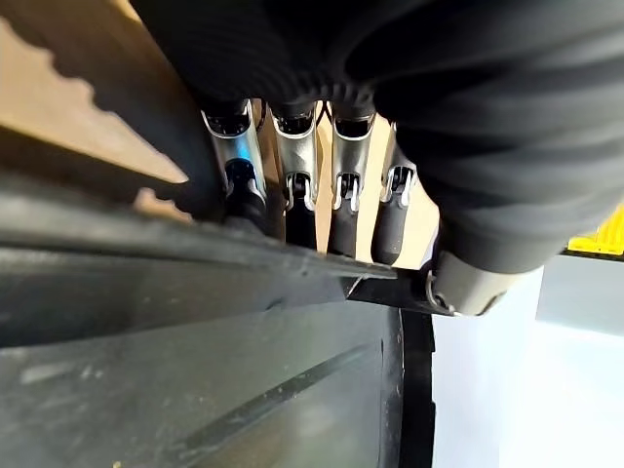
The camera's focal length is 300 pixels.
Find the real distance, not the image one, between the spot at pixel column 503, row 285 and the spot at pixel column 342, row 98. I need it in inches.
2.9in
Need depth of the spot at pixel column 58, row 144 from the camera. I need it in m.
0.080m
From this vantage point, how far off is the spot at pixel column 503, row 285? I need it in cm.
9.5cm
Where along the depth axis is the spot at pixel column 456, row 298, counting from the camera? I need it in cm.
10.5cm
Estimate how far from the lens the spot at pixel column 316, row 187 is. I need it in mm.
145mm
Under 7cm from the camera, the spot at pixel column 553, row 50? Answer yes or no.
yes
